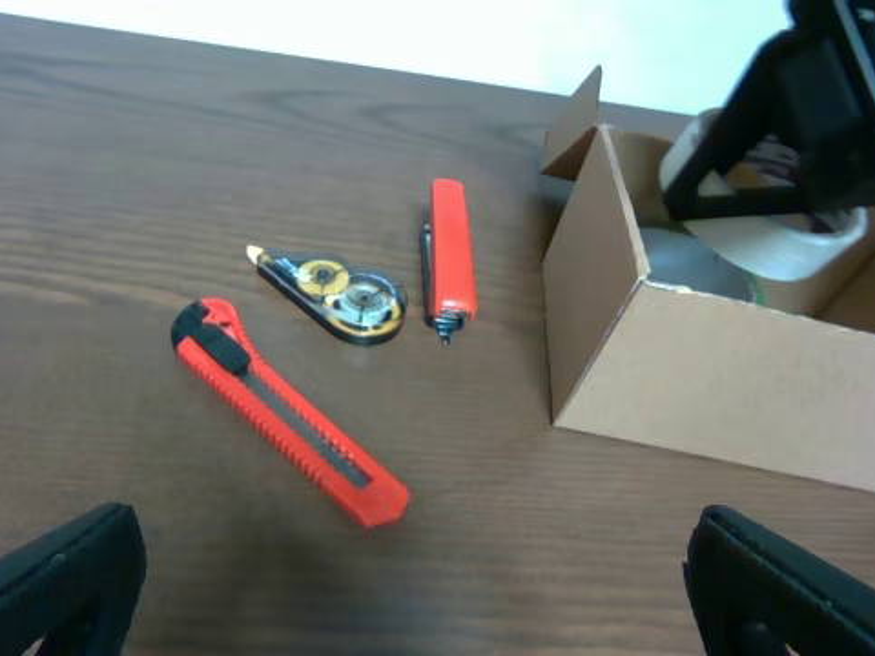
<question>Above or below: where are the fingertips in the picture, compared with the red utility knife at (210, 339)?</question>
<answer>Below.</answer>
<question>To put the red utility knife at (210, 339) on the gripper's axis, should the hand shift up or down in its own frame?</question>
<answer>Down.</answer>
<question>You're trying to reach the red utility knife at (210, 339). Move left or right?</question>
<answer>Left.</answer>
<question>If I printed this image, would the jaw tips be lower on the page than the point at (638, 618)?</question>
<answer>No.</answer>
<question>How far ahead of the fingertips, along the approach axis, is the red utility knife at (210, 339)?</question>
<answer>17.6 centimeters.</answer>
